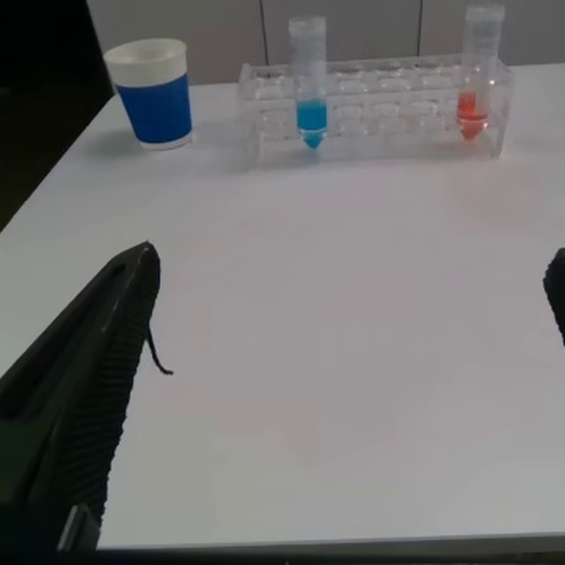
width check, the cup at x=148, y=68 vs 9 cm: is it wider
No.
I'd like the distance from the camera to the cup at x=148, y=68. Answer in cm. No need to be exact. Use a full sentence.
The camera sees the cup at x=148, y=68 at a depth of 46 cm.
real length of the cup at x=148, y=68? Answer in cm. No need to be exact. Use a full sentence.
The longest measurement of the cup at x=148, y=68 is around 11 cm.
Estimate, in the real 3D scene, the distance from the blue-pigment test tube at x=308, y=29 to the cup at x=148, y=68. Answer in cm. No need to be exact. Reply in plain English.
Straight-line distance, the blue-pigment test tube at x=308, y=29 to the cup at x=148, y=68: 15 cm.
